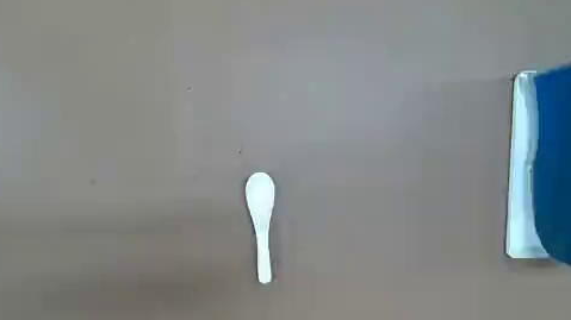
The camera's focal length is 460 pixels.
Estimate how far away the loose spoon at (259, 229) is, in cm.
61.2
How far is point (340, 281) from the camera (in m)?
0.616
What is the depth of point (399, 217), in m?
0.602
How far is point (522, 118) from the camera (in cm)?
57.6
